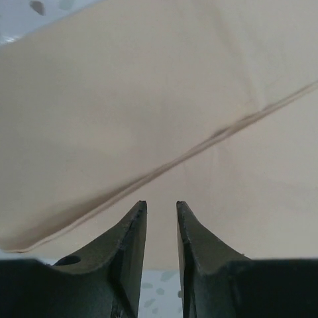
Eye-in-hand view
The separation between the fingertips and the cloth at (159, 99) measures 13 centimetres.
